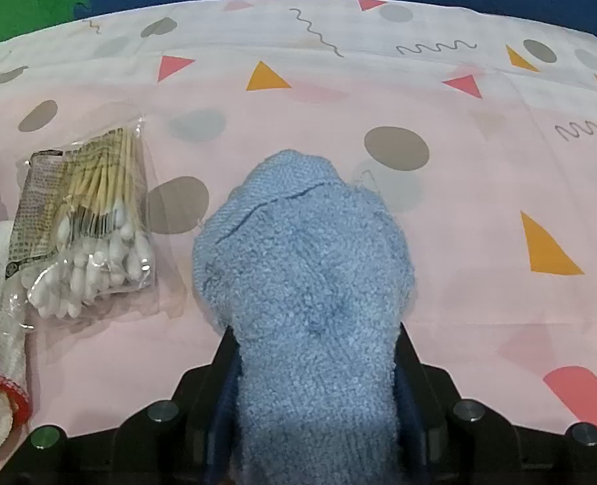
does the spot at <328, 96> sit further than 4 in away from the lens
Yes
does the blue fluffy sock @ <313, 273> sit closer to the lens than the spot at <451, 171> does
Yes
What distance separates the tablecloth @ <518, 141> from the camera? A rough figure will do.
Approximately 19 cm.
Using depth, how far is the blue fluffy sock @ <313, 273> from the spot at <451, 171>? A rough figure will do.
It's about 10 cm.
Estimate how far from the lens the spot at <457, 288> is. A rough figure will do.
Looks like 14 cm.
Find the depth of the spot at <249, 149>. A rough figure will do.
Estimated at 19 cm.
